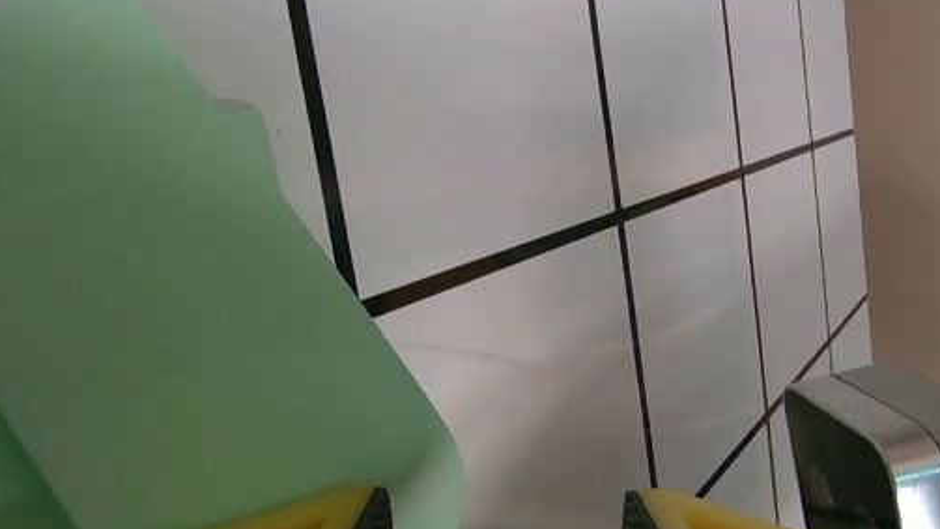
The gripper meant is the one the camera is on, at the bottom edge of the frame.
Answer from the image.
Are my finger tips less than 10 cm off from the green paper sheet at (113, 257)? Yes.
